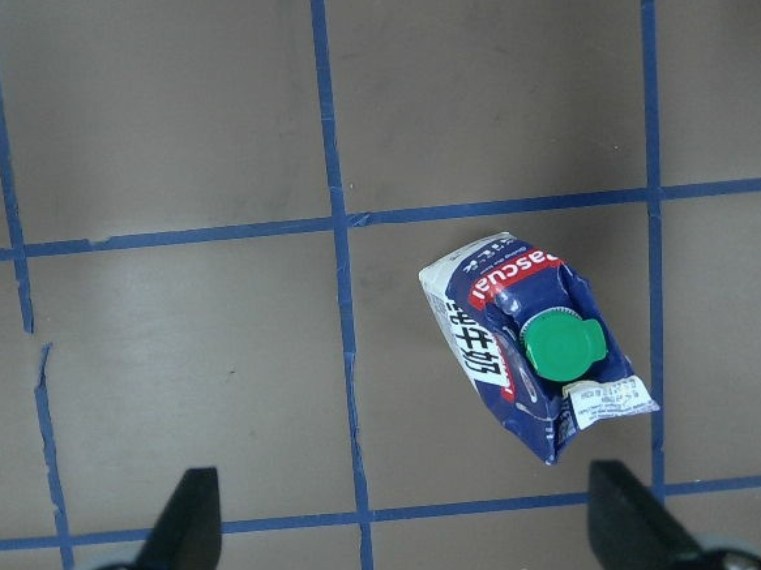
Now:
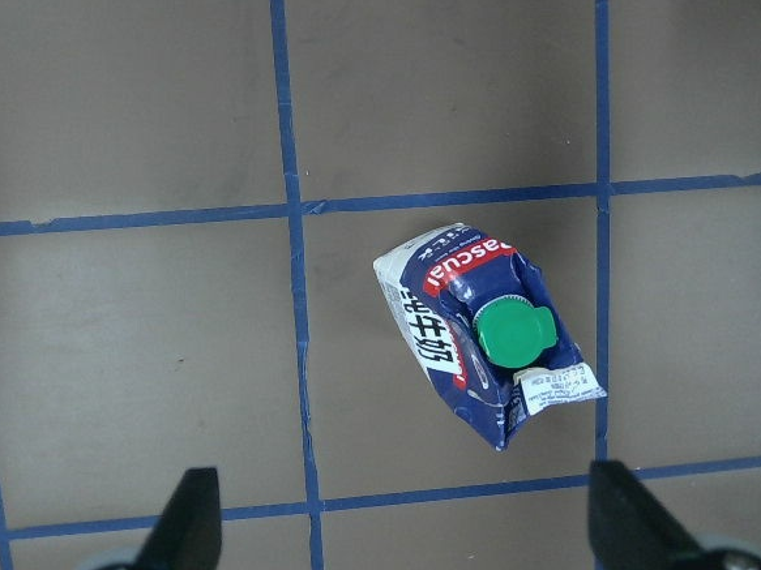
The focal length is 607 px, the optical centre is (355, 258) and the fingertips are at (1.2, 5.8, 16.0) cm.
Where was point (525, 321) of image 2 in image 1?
[573, 334]
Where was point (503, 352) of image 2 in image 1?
[551, 366]
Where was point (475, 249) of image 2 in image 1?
[521, 261]
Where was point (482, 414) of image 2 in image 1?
[531, 427]
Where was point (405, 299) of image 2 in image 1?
[450, 311]
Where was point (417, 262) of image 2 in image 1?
[462, 274]
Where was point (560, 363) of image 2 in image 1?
[610, 376]
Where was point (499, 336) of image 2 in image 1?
[547, 349]
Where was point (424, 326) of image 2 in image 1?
[471, 338]
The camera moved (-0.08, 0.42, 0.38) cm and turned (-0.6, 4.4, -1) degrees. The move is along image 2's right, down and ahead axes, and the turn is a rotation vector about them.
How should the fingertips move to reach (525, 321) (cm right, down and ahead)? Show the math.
Same point in image 1: (573, 334)
Lens distortion: small
Corrected for the turn = (573, 334) rotated by (0.6, -4.4, 1) degrees = (520, 329)
Disparity in y = 329 − 321 = 8 px, too small to triangulate
Estimated depth ≈ 27.9 cm
Right of the camera = (x − centre x) × depth / focal length = (525 − 355) × 27.9 / 607 = 7.8 cm
Down from the camera = (y − centre y) × depth / focal length = (321 − 258) × 27.9 / 607 = 2.9 cm
Offset = (right, down, depth) − fingertips = (7.8, 2.9, 27.9) − (1.2, 5.8, 16.0) = (6.6, -2.9, 11.9) cm
Between the fingers? no
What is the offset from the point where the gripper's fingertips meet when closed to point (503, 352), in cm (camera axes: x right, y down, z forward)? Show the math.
Same point in image 1: (551, 366)
Lens distortion: small
Corrected for the turn = (551, 366) rotated by (0.6, -4.4, 1) degrees = (499, 360)
Disparity in y = 360 − 352 = 8 px, too small to triangulate
Estimated depth ≈ 28.0 cm
Right of the camera = (x − centre x) × depth / focal length = (503 − 355) × 28.0 / 607 = 6.8 cm
Down from the camera = (y − centre y) × depth / focal length = (352 − 258) × 28.0 / 607 = 4.3 cm
Offset = (right, down, depth) − fingertips = (6.8, 4.3, 28.0) − (1.2, 5.8, 16.0) = (5.6, -1.5, 12.0) cm
Between the fingers? no
